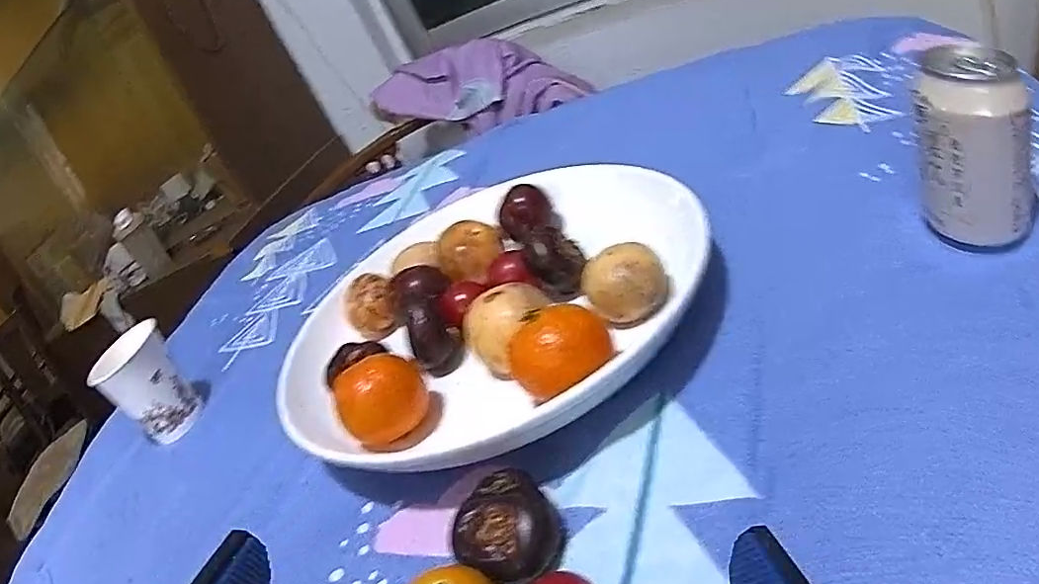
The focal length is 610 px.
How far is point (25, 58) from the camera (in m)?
1.056
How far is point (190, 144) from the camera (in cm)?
118.4
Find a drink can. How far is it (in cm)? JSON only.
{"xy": [973, 102], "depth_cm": 18.6}
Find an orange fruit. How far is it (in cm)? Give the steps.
Position in the image: (561, 342)
Opposite edges: (511, 372), (604, 321)
Size in the image = √((604 - 511)² + (372 - 321)²) = 106 px
Physical size ≈ 4.5 cm
Distance = focal length · physical size / size in the image = 610 · 4.5 / 106 = 25.9 cm
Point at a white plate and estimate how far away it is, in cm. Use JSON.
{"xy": [605, 204], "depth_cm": 37.7}
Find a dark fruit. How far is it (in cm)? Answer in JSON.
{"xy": [506, 525], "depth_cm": 22.1}
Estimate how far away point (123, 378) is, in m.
0.401
